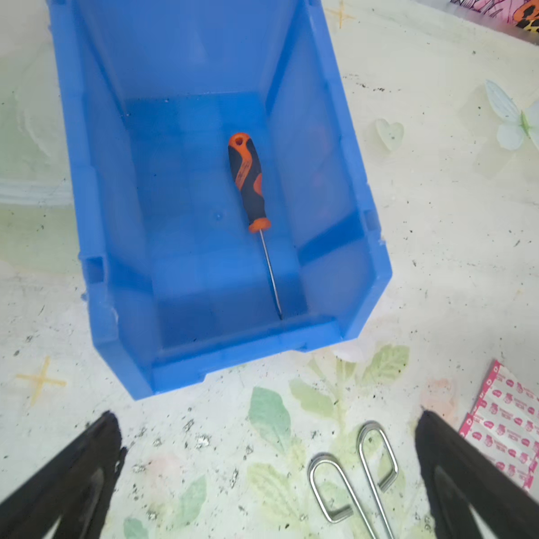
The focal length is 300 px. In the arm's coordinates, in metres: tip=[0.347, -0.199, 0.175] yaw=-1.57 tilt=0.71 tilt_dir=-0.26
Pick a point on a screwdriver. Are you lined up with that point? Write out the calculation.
Screwdriver: at (246, 169)
Going straight down, the gripper lands at: (227, 371)
Offset right in the picture ≈ 0.011 m
Offset up in the picture ≈ 0.157 m
Picture right, in the arm's axes = (cos(yaw), sin(yaw)) = (cos(-1.57), sin(-1.57)) = (0.001, -1.000)
Picture up, in the arm's axes = (-sin(yaw), cos(yaw)) = (1.000, 0.001)
Move = offset right × picture right + offset up × picture up = 0.011 × (0.001, -1.000) + 0.157 × (1.000, 0.001) = (0.157, -0.011) m
Goal = tip + move = (0.347, -0.199) + (0.157, -0.011) = (0.504, -0.210) m
Length of the move = √(0.157² + (-0.011)²) = 0.157 m
Lined up (within 0.02 m)? 0.157 ≥ 0.02, so no
